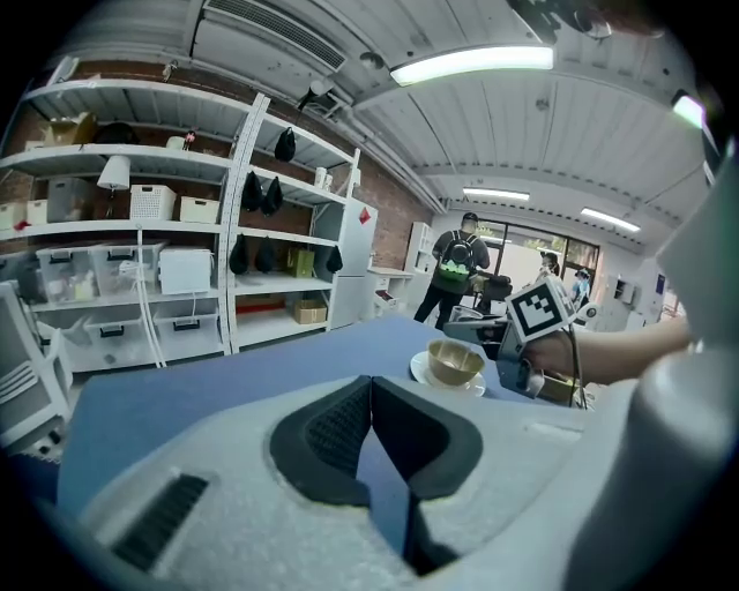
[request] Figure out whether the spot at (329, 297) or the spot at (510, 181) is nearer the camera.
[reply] spot at (329, 297)
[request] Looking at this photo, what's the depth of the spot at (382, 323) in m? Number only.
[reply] 0.52
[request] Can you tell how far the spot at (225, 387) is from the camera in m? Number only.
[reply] 0.18
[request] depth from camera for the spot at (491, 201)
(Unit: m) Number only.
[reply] 3.52
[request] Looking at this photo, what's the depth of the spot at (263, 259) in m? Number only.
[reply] 1.11
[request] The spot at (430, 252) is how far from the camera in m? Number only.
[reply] 4.45
